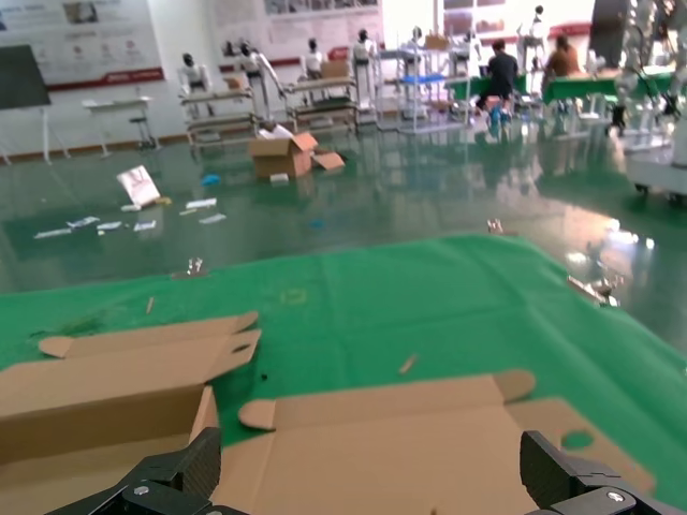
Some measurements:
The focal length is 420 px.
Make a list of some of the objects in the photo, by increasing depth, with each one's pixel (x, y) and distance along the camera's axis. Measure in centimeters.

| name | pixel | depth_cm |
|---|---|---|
| flattened cardboard box | [451, 446] | 35.7 |
| open cardboard box | [72, 427] | 41.3 |
| open cardboard box | [272, 155] | 415.9 |
| blue plastic object | [208, 179] | 469.3 |
| black display board | [23, 85] | 594.5 |
| blue plastic object | [434, 77] | 627.6 |
| white folding table | [97, 109] | 630.5 |
| white humanoid robot | [193, 77] | 633.2 |
| white humanoid robot | [250, 60] | 638.1 |
| white humanoid robot | [531, 34] | 639.0 |
| white humanoid robot | [465, 54] | 639.1 |
| white humanoid robot | [412, 61] | 639.4 |
| white humanoid robot | [363, 50] | 655.2 |
| white humanoid robot | [311, 62] | 656.3 |
| black stool | [146, 142] | 661.8 |

